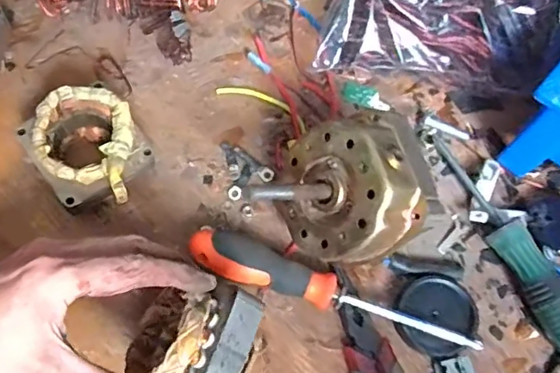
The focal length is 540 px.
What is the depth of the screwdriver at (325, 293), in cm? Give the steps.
Edges: (198, 230), (478, 350)
Physical size across the line of sight ≈ 20.9 cm
Size in the image = √((478 - 198)² + (350 - 230)²) = 305 px
Depth = focal length × physical size / size in the image = 540 × 20.9 / 305 = 37.0 cm
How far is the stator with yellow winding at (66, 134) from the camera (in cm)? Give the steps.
Edges: (49, 91), (126, 201)
Physical size across the line of sight ≈ 9.6 cm
Size in the image = √((126 - 49)² + (201 - 91)²) = 134 px
Depth = focal length × physical size / size in the image = 540 × 9.6 / 134 = 38.7 cm
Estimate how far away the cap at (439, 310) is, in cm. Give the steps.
Edges: (392, 308), (477, 308)
Physical size across the line of sight ≈ 5.9 cm
Size in the image = 477 - 392 = 85 px
Depth = focal length × physical size / size in the image = 540 × 5.9 / 85 = 37.5 cm
